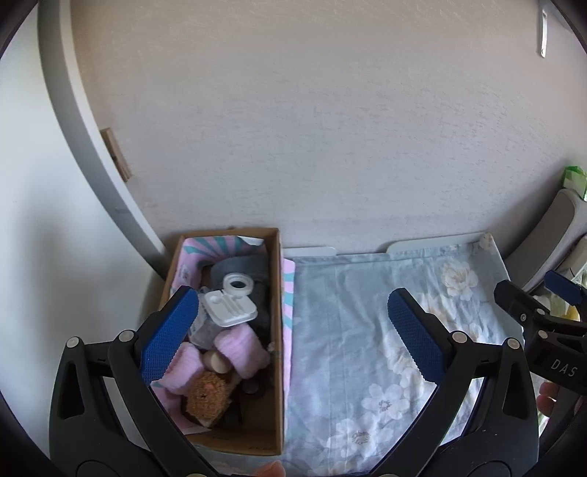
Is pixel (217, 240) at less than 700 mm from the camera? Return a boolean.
True
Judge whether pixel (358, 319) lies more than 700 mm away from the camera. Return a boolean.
False
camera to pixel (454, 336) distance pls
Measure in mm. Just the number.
66
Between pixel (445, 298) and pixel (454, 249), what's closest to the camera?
pixel (445, 298)
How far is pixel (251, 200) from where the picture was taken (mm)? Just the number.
327
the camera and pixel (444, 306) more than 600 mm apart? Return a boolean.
False
